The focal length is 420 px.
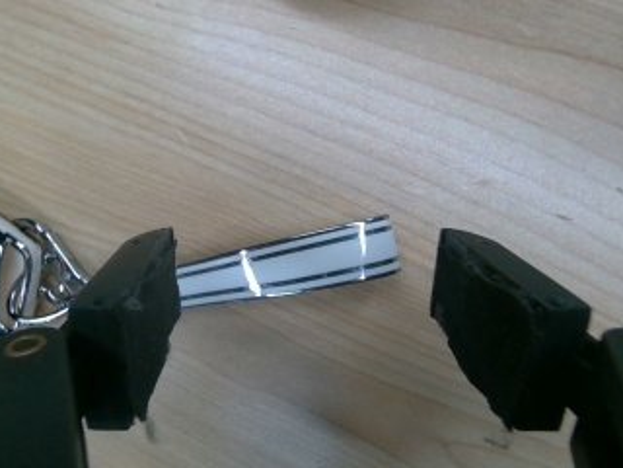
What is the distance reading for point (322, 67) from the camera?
13.8 centimetres

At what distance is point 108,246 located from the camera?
0.144m

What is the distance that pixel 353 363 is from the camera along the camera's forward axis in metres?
0.141

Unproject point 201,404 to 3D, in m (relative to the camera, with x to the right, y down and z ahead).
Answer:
(-0.038, 0.059, 0.144)

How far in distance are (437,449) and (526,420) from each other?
76mm

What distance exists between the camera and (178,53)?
0.140 metres

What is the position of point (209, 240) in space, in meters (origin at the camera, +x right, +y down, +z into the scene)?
(-0.035, 0.002, 0.142)

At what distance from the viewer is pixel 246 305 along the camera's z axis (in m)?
0.142

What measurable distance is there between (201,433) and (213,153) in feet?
0.320

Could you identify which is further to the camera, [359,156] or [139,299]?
[359,156]

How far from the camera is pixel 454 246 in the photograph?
0.094m

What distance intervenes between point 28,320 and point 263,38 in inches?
5.12

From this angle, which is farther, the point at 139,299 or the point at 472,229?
the point at 472,229

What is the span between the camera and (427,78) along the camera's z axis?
13.7 cm

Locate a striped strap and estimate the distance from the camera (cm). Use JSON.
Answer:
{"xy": [289, 258], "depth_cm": 12.8}

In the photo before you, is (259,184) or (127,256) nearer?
(127,256)

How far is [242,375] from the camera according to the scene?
0.143m

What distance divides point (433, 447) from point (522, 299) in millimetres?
89
